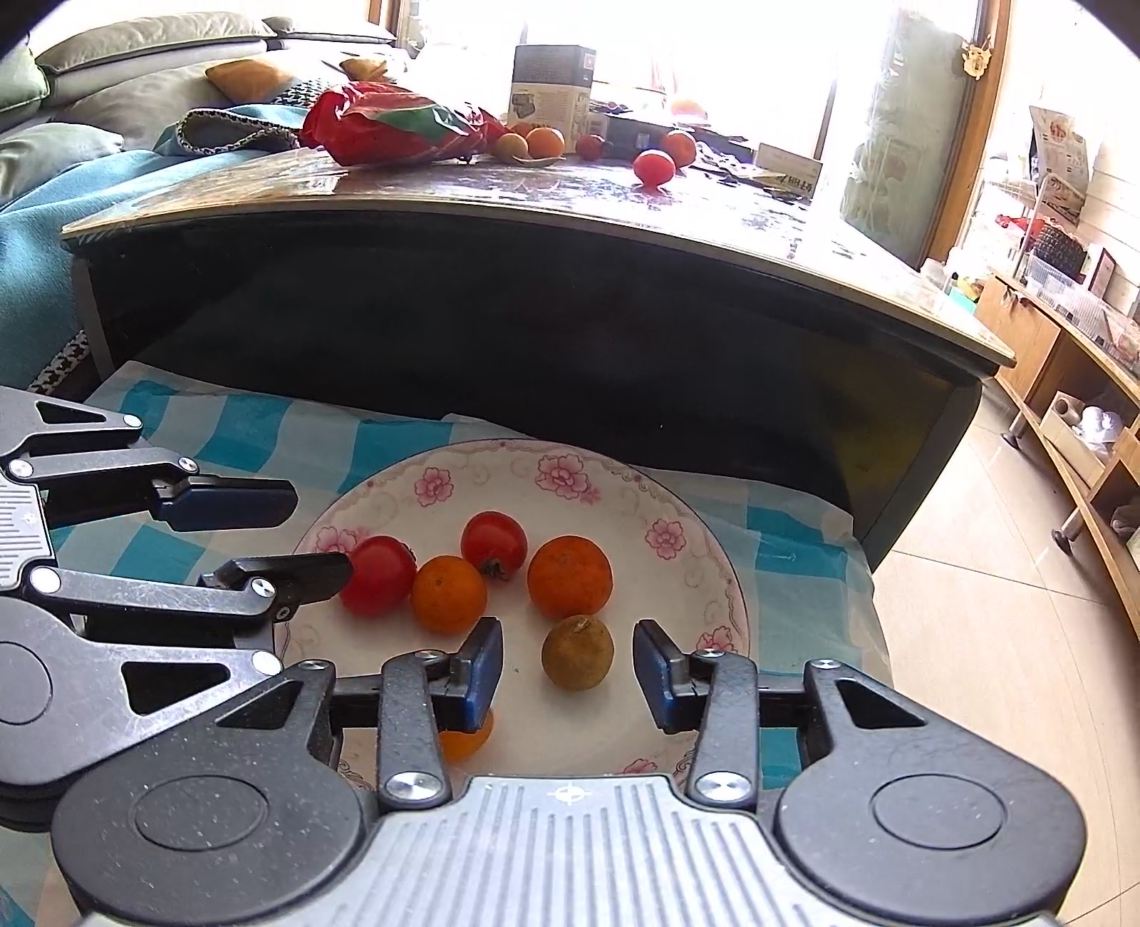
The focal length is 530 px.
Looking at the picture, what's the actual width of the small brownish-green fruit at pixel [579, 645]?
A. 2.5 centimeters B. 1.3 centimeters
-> A.
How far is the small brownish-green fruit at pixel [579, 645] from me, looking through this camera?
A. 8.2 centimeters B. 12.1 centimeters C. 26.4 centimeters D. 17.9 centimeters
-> D.
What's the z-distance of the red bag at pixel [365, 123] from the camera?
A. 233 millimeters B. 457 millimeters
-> A.
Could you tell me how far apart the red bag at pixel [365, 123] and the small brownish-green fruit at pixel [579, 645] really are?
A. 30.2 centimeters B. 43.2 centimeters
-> A.
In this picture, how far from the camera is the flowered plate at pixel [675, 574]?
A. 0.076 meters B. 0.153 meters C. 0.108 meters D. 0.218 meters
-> D.
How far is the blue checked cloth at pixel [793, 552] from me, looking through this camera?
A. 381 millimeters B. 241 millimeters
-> B.
